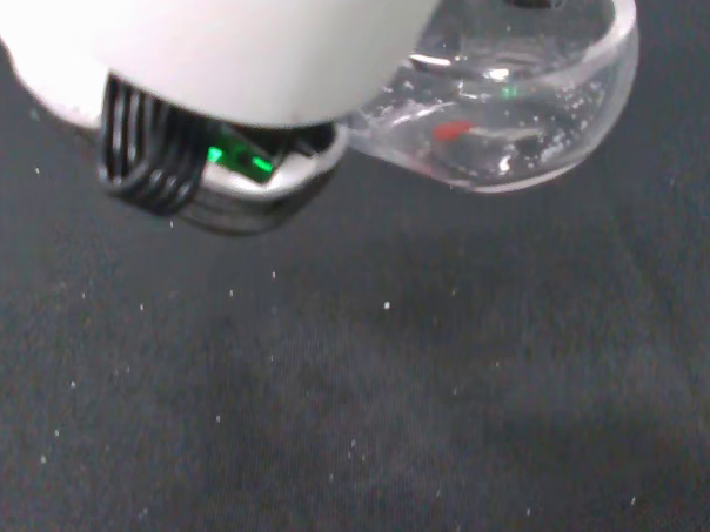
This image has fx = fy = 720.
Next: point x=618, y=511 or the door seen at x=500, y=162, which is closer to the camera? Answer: door not visible
